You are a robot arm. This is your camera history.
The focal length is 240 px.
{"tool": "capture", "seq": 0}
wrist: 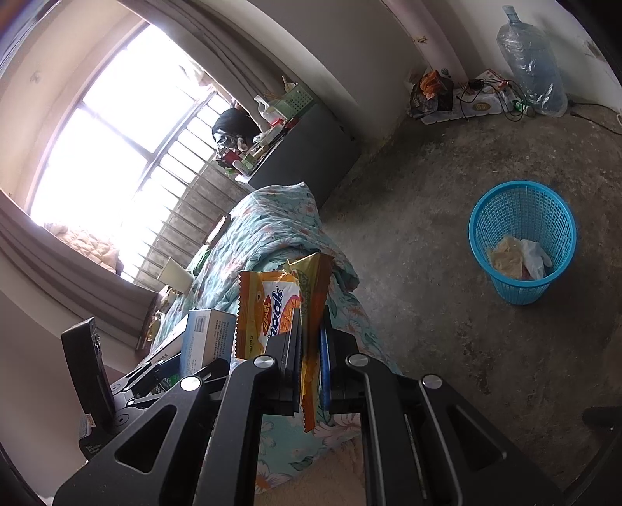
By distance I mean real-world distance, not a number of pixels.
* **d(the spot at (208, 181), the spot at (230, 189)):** 0.258 metres
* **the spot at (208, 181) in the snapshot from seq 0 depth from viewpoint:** 2.183 metres
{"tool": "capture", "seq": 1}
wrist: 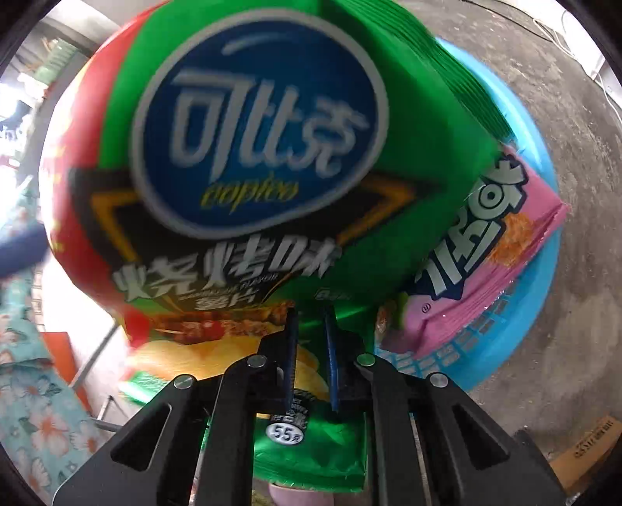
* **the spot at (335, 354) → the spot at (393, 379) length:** 0.024 metres
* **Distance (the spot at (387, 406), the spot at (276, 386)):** 0.034 metres
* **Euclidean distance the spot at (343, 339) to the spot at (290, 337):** 0.020 metres
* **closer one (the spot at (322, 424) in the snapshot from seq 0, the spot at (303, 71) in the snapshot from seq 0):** the spot at (322, 424) in the snapshot from seq 0
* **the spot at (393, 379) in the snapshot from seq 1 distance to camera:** 0.064 metres
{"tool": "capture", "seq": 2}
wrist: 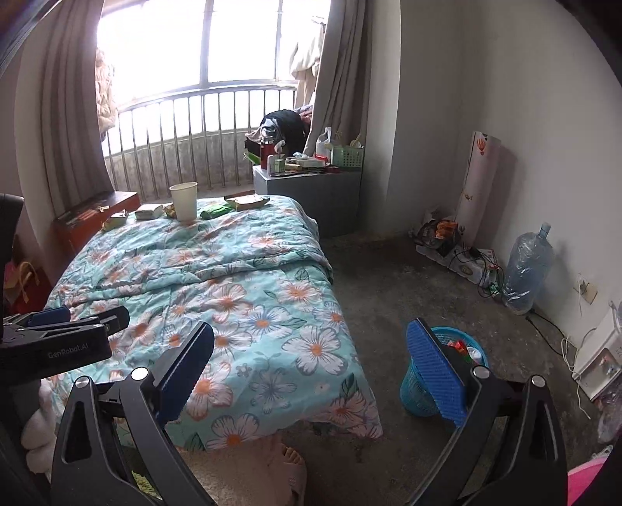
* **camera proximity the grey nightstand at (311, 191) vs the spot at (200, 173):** the grey nightstand at (311, 191)
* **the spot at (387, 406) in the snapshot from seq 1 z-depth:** 0.053 metres
